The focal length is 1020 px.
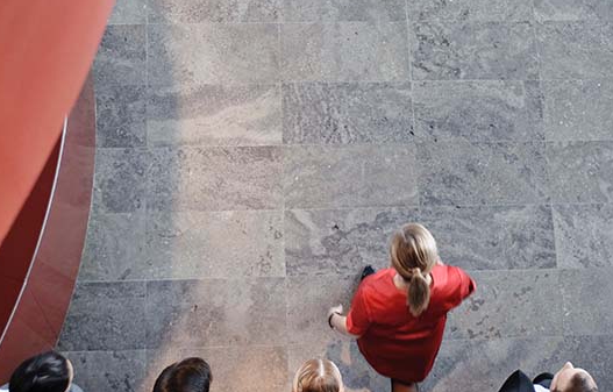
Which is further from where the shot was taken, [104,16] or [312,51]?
[312,51]

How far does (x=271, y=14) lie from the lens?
674cm

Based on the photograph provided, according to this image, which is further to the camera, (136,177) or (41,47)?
(136,177)

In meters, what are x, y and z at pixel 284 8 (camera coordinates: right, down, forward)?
(-0.15, -1.25, 6.75)

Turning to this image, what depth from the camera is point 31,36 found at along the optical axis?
1494 mm

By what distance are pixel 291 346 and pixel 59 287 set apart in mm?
1374

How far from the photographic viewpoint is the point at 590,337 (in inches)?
246

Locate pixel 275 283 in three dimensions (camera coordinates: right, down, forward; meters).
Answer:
(-0.19, 0.53, 6.30)

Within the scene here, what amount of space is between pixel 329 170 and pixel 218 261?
2.93 ft

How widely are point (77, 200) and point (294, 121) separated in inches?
56.8

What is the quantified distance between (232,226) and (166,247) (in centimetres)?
41

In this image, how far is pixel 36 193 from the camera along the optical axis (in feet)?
16.2

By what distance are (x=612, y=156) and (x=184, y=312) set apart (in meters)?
2.91

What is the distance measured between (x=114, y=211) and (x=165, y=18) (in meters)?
1.32

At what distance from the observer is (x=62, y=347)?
6.21 meters

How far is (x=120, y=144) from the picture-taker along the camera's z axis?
6532 millimetres

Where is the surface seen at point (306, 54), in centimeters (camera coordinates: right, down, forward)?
(0, -94, 668)

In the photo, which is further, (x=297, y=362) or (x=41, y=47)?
(x=297, y=362)

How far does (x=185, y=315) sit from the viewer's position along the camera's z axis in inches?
247

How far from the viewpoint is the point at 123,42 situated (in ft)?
21.8

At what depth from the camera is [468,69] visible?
6.66 meters
